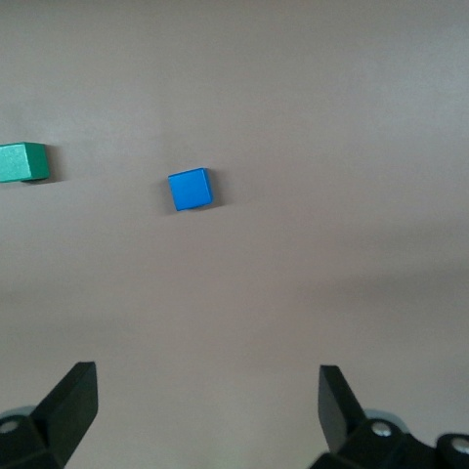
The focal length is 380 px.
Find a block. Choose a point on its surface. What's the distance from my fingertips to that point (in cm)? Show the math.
Where the fingertips would meet: pixel (211, 373), depth ~ 16.4 cm
Block: pixel (18, 161), depth ~ 50.8 cm
Forward = object depth - fingertip depth = 50.8 - 16.4 = 34.4 cm
Right of the fingertips ~ -28.5 cm
Down from the fingertips ~ -16.0 cm
Total distance = sqrt(forward**2 + right**2 + down**2) = sqrt(34.4**2 + (-28.5)**2 + (-16.0)**2) = 47.5 cm
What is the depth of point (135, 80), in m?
0.535
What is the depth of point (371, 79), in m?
0.528
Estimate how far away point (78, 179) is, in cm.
56.2
